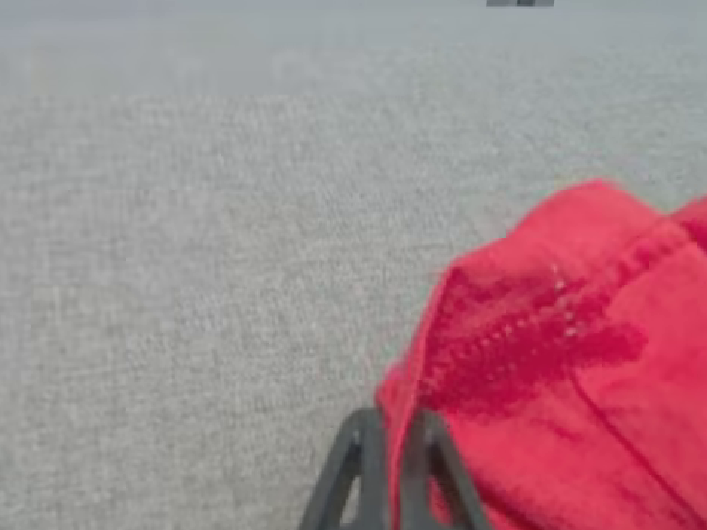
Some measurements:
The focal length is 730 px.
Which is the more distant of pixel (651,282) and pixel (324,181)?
pixel (324,181)
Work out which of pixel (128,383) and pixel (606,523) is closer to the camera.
pixel (606,523)
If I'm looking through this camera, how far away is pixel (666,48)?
283 millimetres
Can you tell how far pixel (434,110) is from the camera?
231 millimetres
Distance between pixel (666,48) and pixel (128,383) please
241 millimetres
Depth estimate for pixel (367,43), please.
267 millimetres
